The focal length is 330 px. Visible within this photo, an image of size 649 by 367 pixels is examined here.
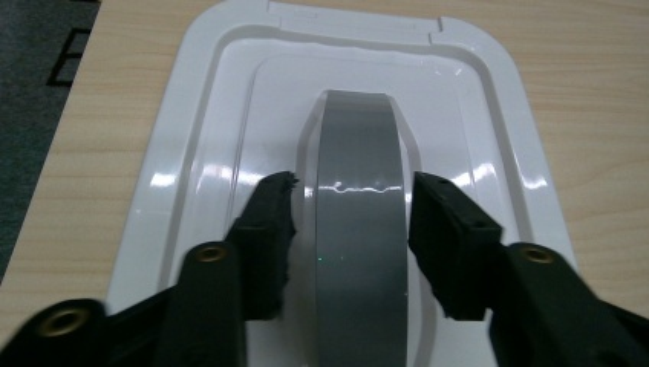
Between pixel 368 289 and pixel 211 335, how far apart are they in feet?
0.164

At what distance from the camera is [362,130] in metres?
0.108

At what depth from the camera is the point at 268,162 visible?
0.143 meters

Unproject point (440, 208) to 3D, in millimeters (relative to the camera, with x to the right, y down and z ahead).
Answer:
(29, 6, 83)

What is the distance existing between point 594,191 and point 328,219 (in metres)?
0.147

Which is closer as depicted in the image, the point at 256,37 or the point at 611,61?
the point at 256,37

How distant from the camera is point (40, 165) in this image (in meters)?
0.793

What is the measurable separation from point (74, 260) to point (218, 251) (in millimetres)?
89

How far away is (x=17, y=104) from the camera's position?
84.9cm

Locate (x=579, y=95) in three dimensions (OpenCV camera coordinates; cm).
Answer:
(14.3, -5.0, 18.5)

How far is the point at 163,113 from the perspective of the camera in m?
0.144

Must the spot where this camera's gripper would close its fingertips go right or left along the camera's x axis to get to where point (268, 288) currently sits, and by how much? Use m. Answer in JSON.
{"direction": "left", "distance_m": 0.022}

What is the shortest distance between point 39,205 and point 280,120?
0.103 metres

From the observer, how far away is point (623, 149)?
173mm

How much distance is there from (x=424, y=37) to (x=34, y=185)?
94.9cm

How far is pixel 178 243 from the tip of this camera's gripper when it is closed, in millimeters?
69

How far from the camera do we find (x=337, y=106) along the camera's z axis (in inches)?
4.71

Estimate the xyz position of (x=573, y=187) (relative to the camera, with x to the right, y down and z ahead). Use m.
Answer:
(0.120, 0.002, 0.160)

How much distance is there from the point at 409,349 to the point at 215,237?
0.085 m

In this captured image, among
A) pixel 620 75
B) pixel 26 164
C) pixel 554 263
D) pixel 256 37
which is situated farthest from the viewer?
pixel 26 164

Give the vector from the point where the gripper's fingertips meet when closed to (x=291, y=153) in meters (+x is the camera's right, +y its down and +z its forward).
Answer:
(-0.024, -0.021, 0.031)

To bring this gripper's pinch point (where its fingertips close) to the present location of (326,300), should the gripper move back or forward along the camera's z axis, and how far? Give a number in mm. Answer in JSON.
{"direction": "back", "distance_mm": 24}

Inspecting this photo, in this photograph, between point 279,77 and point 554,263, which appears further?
point 279,77

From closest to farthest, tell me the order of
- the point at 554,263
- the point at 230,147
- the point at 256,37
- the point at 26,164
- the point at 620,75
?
the point at 554,263
the point at 230,147
the point at 256,37
the point at 620,75
the point at 26,164

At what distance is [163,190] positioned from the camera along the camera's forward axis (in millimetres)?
130

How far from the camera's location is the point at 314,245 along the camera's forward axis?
9.3cm

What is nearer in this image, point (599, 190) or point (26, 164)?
point (599, 190)
